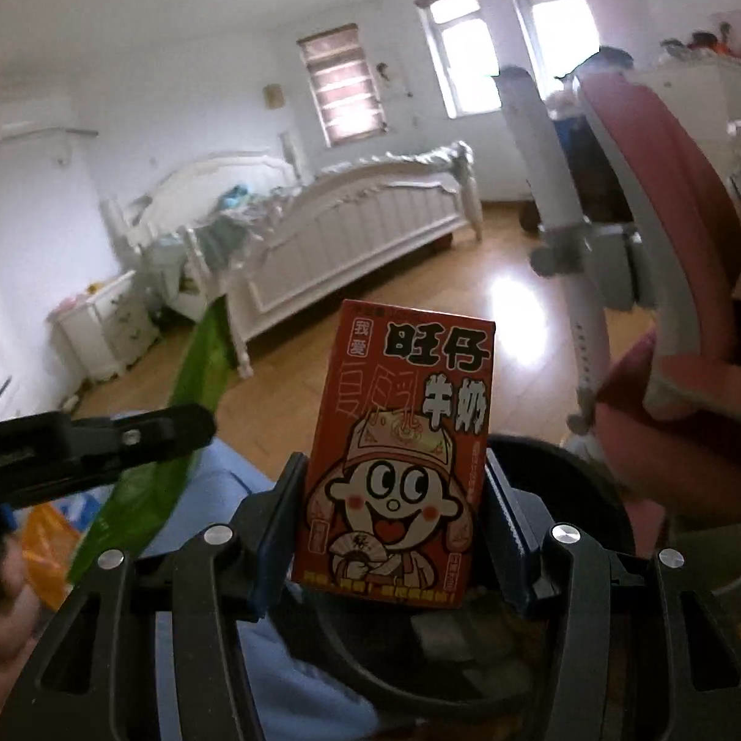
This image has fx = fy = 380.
What depth does the camera see the bin at column 580, row 478 at?
Approx. 11.8 in
Determine the physical width of the red milk carton at column 397, row 453.
Approx. 1.9 in
Please tell me the depth of the red milk carton at column 397, row 453 as seen from the camera.
Approx. 4.0 in
